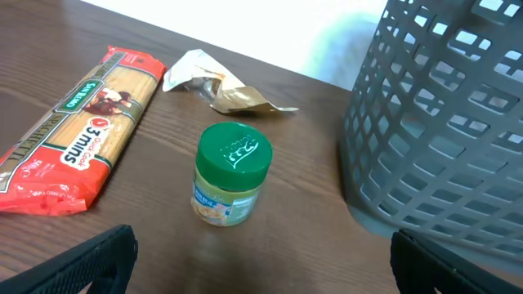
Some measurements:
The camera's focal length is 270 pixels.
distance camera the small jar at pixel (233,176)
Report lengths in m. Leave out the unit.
0.211
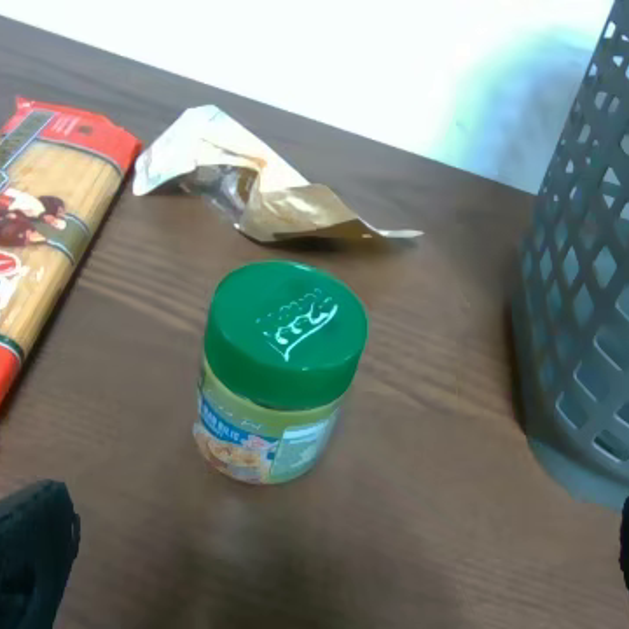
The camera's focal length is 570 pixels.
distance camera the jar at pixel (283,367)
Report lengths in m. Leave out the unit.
0.209
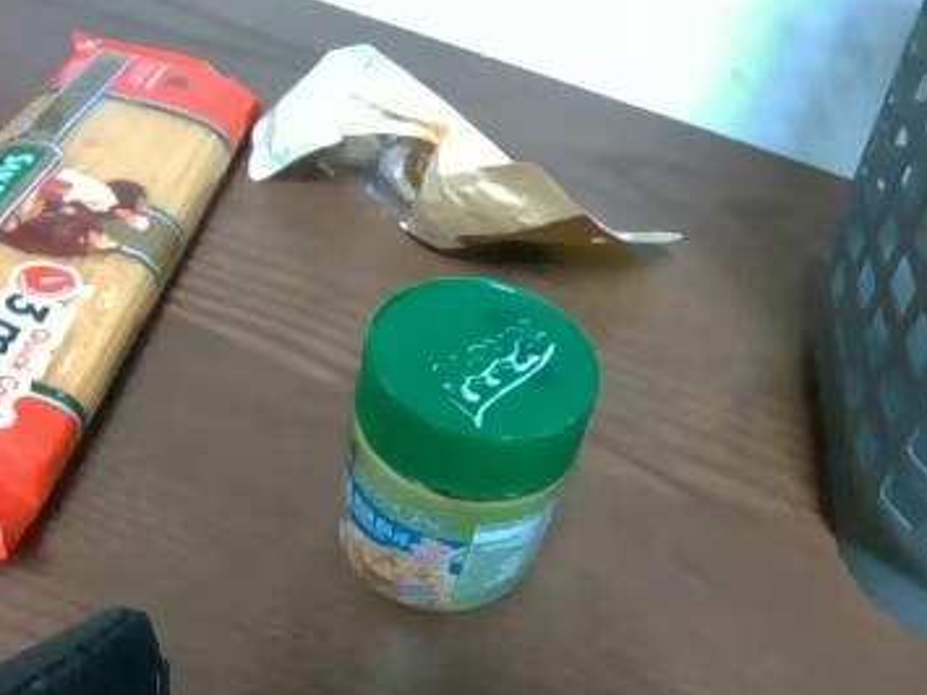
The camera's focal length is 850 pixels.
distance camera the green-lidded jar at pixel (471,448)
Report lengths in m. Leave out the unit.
0.211
